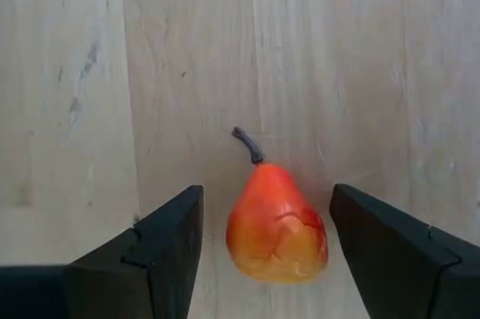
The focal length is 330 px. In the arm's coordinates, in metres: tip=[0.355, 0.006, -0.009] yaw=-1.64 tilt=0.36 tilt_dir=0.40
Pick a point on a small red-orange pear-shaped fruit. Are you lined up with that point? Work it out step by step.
Small red-orange pear-shaped fruit: pixel (276, 238)
Where the gripper would land: (267, 195)
Offset right in the image ≈ 0.004 m
Offset up in the image ≈ -0.007 m
Image right, in the arm's axes = (cos(yaw), sin(yaw)) = (cos(-1.64), sin(-1.64)) = (-0.069, -0.998)
Image up, in the arm's axes = (-sin(yaw), cos(yaw)) = (0.998, -0.069)
Move = offset right · image right + offset up · image up = 0.004 · (-0.069, -0.998) + (-0.007) · (0.998, -0.069) = (-0.007, -0.004) m
New position = tip + move = (0.355, 0.006) + (-0.007, -0.004) = (0.348, 0.002) m
Distance to move = √((-0.007)² + (-0.004)²) = 0.008 m
Lined up (within 0.02 m)? 0.008 < 0.02, so yes
